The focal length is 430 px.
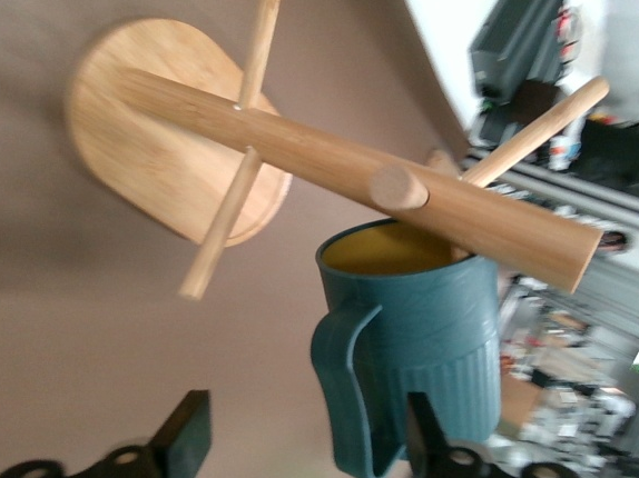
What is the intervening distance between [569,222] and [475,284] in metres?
0.040

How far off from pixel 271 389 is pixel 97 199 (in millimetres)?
392

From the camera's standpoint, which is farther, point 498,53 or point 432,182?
point 498,53

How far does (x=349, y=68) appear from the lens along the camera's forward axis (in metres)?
0.458

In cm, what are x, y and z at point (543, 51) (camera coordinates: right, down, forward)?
(40.3, -33.7, 75.9)

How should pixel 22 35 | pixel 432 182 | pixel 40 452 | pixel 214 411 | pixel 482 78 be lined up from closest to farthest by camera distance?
pixel 432 182 < pixel 22 35 < pixel 40 452 < pixel 214 411 < pixel 482 78

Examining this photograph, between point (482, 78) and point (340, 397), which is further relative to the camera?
point (482, 78)

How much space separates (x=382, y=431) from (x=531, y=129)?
0.146m

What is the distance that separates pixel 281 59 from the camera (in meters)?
0.384

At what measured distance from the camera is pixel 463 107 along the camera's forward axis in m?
0.731

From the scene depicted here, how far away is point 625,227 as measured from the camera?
2.155ft

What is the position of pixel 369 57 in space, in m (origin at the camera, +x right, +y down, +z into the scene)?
(0.055, -0.202, 0.478)

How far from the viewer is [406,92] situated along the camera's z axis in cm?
56.7

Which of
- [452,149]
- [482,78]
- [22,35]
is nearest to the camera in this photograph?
[22,35]

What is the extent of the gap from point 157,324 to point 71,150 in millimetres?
176

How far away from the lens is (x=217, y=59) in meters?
0.326

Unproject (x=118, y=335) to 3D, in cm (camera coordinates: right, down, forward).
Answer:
(-16.8, 8.1, 36.5)

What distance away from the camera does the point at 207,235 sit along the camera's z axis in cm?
19.6

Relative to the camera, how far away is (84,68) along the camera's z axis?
0.262 meters

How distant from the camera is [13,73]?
242 mm

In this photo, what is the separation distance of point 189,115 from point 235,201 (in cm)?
7.3

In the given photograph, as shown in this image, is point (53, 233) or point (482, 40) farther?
point (482, 40)

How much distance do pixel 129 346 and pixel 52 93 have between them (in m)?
0.215
